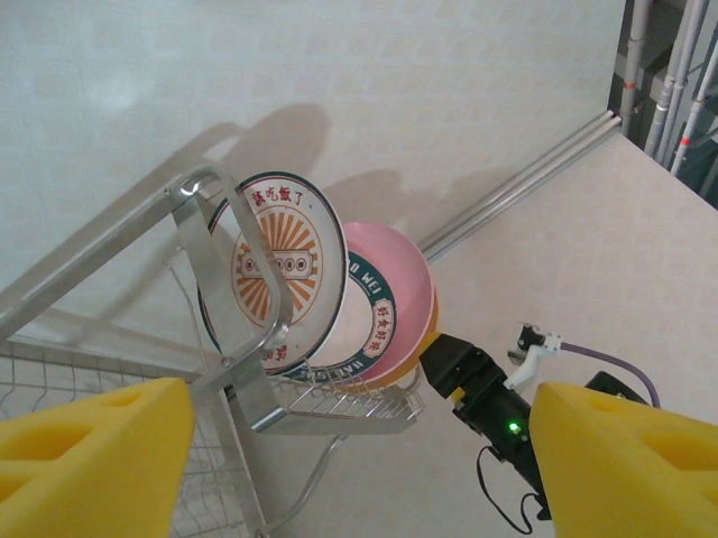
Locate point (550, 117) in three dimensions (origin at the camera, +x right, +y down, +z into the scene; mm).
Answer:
(324, -252, 733)

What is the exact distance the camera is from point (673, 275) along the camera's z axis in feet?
2.282

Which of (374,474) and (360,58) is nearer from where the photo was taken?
(360,58)

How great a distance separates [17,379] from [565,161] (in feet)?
2.995

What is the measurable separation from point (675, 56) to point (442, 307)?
2.396m

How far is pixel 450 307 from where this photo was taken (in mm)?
836

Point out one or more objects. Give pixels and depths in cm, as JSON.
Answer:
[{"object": "rack", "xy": [241, 324], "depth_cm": 35.8}]

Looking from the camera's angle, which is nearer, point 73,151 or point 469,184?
point 73,151

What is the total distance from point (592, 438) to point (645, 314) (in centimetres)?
75.3

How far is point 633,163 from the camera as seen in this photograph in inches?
30.73

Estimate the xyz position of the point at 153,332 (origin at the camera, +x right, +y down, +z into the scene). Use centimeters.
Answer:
(-33.5, 10.7, 71.7)

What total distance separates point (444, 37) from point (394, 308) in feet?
1.056

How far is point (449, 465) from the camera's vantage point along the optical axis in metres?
0.738

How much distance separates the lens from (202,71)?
0.425 metres

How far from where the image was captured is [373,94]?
1.746 ft

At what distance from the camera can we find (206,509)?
25.67 inches

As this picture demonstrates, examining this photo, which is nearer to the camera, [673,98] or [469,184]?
[469,184]

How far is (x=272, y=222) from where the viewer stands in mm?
403
